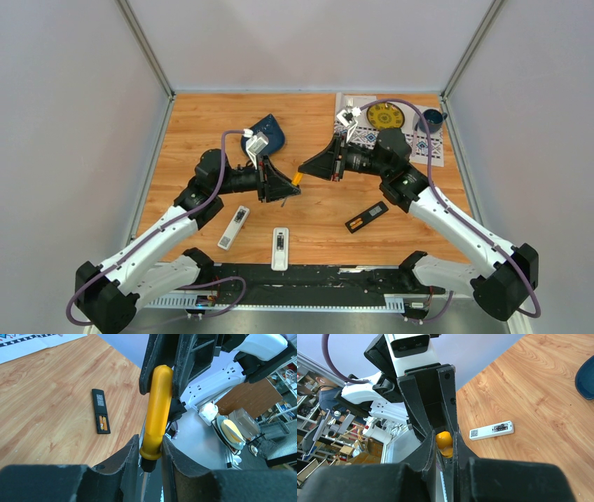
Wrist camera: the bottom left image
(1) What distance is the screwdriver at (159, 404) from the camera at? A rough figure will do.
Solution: 12 cm
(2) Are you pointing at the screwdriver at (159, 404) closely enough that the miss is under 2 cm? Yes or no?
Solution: no
